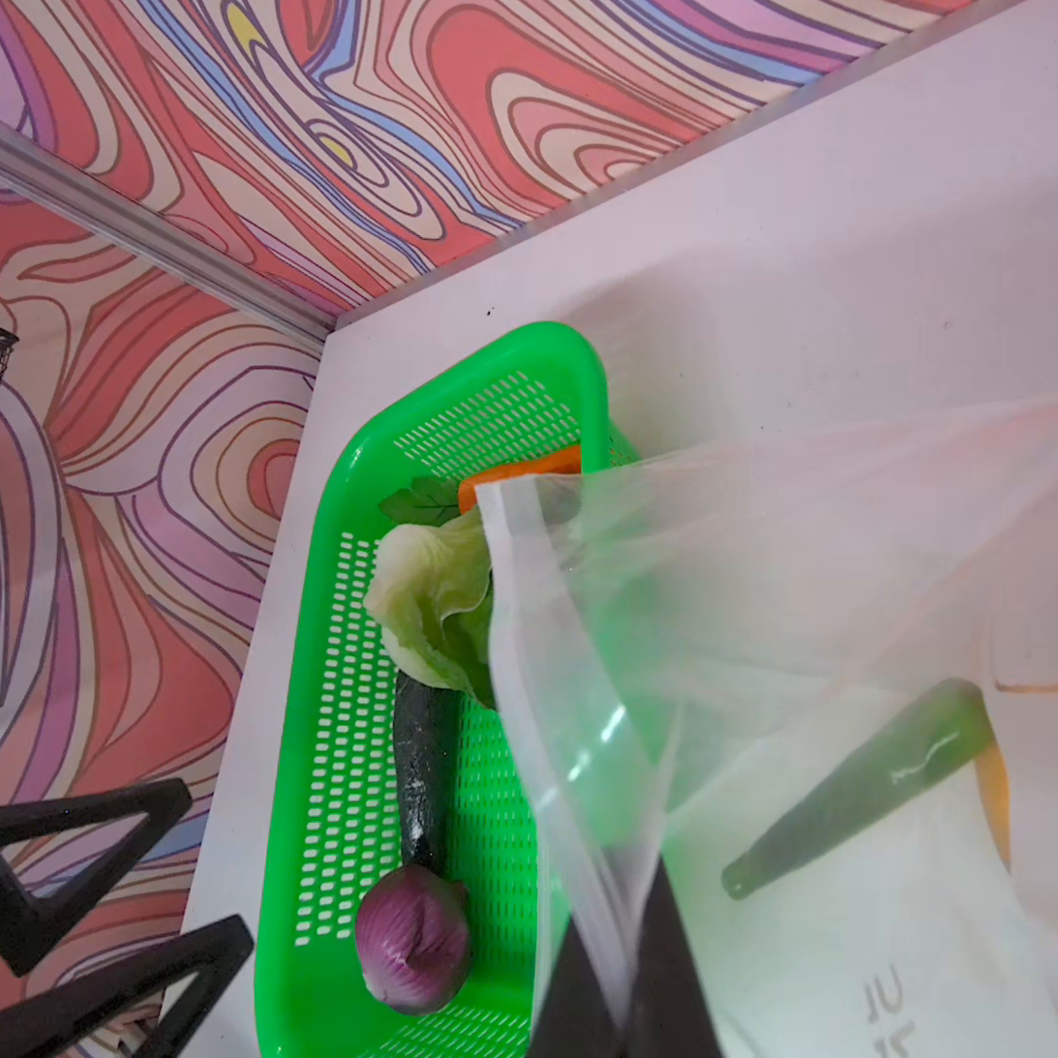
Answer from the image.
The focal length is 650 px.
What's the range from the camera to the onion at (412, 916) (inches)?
14.5 in.
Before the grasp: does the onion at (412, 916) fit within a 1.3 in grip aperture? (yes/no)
No.
